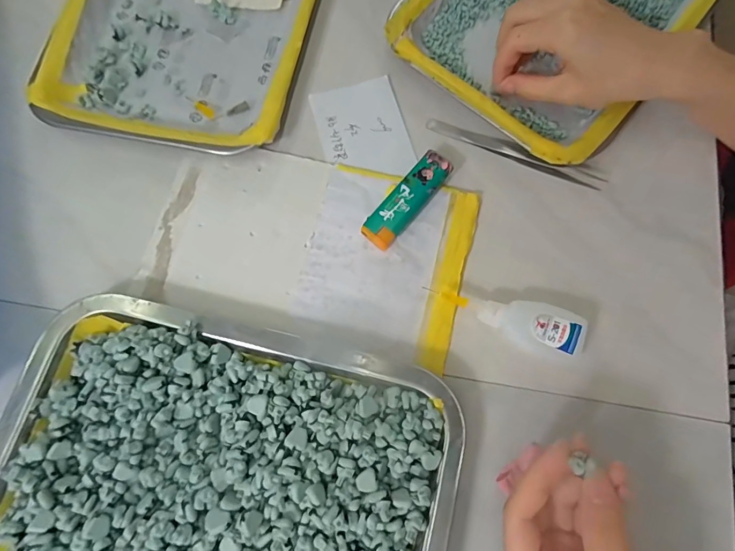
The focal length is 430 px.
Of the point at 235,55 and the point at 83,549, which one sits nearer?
the point at 83,549

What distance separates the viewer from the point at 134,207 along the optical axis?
32.0cm

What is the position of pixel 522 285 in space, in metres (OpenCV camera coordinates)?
(0.108, 0.007, 0.290)

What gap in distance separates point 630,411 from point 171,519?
279 mm

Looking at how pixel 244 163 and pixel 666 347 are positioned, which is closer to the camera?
pixel 666 347

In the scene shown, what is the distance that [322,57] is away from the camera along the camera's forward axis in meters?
0.345

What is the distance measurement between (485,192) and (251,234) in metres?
0.170

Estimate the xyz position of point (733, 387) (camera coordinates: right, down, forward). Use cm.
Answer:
(26.2, 8.0, 29.1)

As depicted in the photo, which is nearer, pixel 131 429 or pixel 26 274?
pixel 131 429

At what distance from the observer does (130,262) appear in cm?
30.7

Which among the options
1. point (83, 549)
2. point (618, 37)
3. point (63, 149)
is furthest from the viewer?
point (63, 149)

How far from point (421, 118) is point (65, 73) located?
0.274m

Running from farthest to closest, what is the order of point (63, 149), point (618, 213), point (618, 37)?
point (63, 149) → point (618, 213) → point (618, 37)

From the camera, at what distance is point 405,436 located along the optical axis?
9.63 inches

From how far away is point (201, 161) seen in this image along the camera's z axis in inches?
12.79

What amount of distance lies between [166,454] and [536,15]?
363mm

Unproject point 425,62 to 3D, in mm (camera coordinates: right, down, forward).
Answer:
(44, -159, 319)

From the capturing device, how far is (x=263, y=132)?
0.308 metres

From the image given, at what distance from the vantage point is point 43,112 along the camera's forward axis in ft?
1.081

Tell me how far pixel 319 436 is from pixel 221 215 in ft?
0.551

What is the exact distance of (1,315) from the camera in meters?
0.303

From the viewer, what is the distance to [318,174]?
317 millimetres

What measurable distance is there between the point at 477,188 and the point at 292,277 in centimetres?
14.8
